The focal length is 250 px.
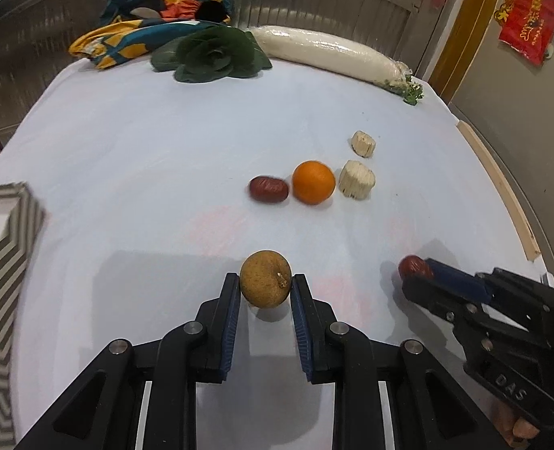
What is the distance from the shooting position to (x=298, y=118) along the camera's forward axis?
0.845 feet

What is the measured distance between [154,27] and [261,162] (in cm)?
34.3

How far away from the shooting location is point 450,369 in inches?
5.11

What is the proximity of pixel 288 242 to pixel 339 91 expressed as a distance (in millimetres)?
284

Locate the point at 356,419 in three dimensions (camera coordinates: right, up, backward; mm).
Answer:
(20, -47, -44)

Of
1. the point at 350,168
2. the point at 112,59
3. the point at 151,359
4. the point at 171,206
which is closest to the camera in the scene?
the point at 151,359

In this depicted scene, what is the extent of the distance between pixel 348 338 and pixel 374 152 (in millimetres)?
228

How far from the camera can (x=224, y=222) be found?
0.165m

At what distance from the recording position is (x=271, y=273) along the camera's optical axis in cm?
11.0

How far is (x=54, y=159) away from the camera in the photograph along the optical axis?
0.165m

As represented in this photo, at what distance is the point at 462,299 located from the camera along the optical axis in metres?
0.106

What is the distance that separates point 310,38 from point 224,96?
0.211 meters

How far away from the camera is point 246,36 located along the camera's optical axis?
256 millimetres

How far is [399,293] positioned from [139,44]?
49.1cm

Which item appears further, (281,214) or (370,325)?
(281,214)

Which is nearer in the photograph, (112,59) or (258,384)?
(258,384)

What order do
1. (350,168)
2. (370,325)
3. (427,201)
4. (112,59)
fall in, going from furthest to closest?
(112,59)
(427,201)
(350,168)
(370,325)

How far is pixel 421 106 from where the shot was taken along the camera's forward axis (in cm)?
39.7

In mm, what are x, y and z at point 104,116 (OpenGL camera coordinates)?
(-191, 122, -209)

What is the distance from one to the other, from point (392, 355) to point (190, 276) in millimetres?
116

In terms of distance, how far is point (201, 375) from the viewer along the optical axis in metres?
0.067

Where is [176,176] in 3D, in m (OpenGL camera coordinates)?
(-0.077, 0.038, -0.180)

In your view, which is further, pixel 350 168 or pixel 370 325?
pixel 350 168
